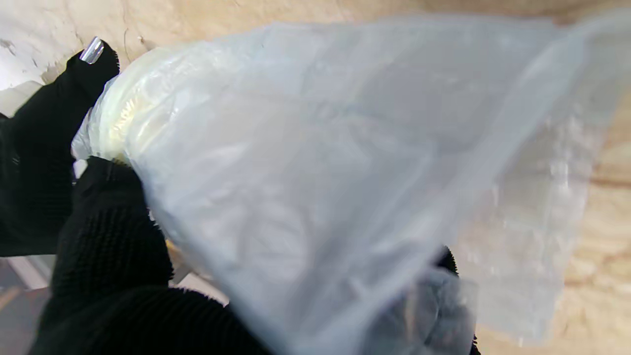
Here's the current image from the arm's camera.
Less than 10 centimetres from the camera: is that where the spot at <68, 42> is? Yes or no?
no
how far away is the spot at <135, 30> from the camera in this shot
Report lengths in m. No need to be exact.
That's 0.18 metres.
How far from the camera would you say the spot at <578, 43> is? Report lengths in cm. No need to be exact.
About 7 centimetres from the camera.
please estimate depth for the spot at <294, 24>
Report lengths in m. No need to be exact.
0.11 metres, roughly.
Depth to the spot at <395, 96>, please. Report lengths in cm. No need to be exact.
9 centimetres.
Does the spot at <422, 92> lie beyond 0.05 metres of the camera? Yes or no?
yes
